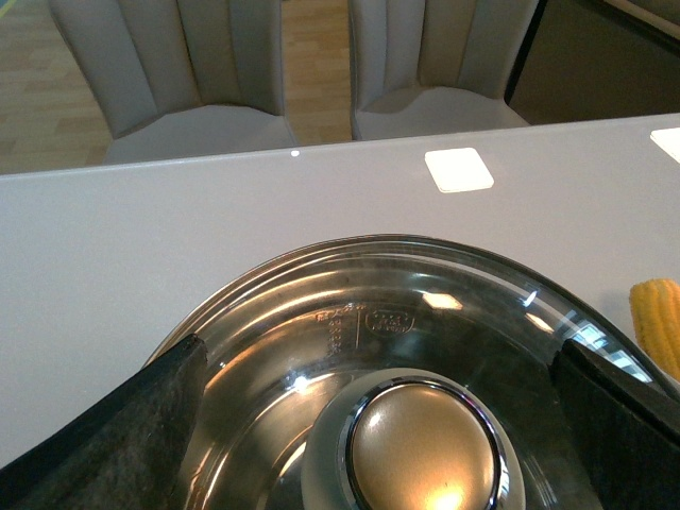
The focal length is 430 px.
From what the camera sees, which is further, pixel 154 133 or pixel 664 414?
pixel 154 133

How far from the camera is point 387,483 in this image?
0.103 metres

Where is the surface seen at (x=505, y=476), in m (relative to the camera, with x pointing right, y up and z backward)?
(0.042, -0.054, -0.107)

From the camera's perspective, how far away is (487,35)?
42.72 inches

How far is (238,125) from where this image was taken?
1084mm

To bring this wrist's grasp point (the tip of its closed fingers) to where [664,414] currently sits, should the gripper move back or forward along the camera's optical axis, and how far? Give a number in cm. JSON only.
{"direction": "back", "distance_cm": 3.0}

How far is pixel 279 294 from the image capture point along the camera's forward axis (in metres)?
0.215

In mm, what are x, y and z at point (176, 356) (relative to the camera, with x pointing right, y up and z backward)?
(-34, -20, -88)

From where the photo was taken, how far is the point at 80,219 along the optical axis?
46.2 cm

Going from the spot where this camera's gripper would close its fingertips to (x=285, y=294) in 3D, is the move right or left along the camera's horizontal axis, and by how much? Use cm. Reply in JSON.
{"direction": "left", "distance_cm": 3.6}

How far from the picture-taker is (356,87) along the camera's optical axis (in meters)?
1.088

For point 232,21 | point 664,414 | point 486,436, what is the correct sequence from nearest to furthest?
point 664,414 → point 486,436 → point 232,21

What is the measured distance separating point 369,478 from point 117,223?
0.443 meters

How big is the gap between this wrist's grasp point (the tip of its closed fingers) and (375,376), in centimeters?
3.2

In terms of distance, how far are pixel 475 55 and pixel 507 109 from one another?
167 millimetres

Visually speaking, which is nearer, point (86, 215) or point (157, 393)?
point (157, 393)

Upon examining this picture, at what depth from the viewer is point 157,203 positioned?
0.479m

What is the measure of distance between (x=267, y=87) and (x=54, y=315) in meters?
0.844

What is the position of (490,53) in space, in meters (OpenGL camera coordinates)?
(0.399, 0.549, -1.111)

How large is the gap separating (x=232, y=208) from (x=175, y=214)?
2.42 inches

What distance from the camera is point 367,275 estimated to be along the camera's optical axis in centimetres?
22.6

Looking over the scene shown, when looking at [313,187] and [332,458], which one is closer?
[332,458]

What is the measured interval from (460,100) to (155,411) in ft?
4.071

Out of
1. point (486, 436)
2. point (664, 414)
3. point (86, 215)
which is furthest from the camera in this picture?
point (86, 215)

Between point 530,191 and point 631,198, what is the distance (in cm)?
11.9

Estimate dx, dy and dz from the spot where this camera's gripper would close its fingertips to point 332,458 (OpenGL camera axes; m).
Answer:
(-0.011, -0.033, -0.016)

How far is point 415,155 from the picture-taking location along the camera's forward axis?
53.8 cm
